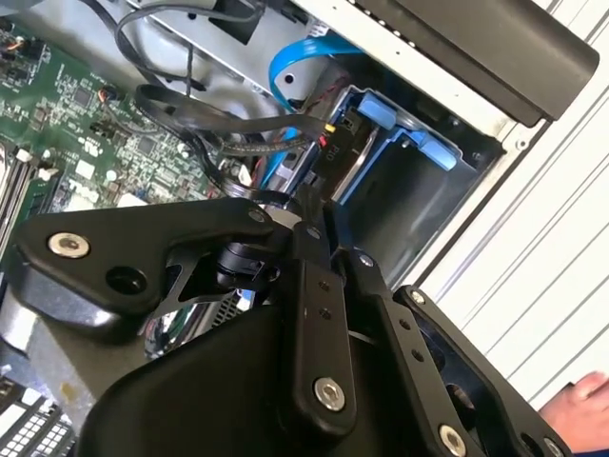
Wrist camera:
Query: the depth at the point at 73,141, in centimetres? A rough figure will do. Format: JSON
Result: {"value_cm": 30}
Query: between the point at 149,367 and the point at 88,118 which is further from camera
Format: JSON
Result: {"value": "point at 88,118"}
Query: how much further back is the point at 389,266 compared to the point at 263,227
Use centimetres. A rough figure will do. Format: JSON
Result: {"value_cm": 10}
Query: Determine whether the point at 341,359 or the point at 416,200 is closer to the camera. Format: JSON
Result: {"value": "point at 341,359"}
Query: Estimate the real-world distance between the point at 149,367 and the point at 73,141. Use centimetres. A rough figure will do. Format: JSON
Result: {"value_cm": 30}
